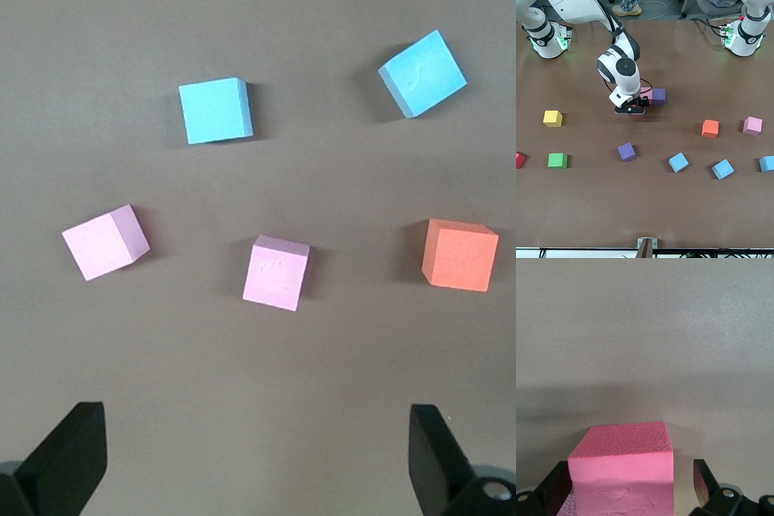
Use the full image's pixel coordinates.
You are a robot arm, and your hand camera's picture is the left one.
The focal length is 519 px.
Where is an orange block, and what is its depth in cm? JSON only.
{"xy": [462, 255], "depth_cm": 53.5}
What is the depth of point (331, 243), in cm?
60.6
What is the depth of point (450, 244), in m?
0.534
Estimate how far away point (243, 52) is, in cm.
56.6
